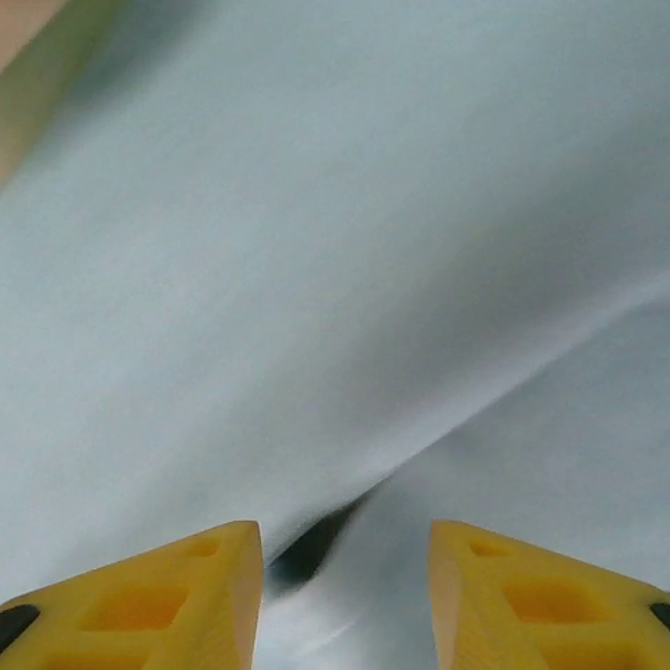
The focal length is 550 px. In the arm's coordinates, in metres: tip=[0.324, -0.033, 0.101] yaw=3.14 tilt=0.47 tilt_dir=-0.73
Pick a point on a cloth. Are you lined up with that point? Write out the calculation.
Cloth: pixel (318, 250)
Going straight down, the gripper lands at: (443, 409)
Error right in the picture ≈ -0.044 m
Error up in the picture ≈ 0.052 m
Picture right, in the arm's axes = (cos(yaw), sin(yaw)) = (cos(3.14), sin(3.14)) = (-1.000, 0.002)
Picture up, in the arm's axes = (-sin(yaw), cos(yaw)) = (-0.002, -1.000)
Move = error right × picture right + error up × picture up = -0.044 × (-1.000, 0.002) + 0.052 × (-0.002, -1.000) = (0.044, -0.052) m
Goal = tip + move = (0.324, -0.033) + (0.044, -0.052) = (0.368, -0.085) m
Distance to move = √(0.044² + (-0.052)²) = 0.068 m
Lined up (within 0.02 m)? 0.068 ≥ 0.02, so no
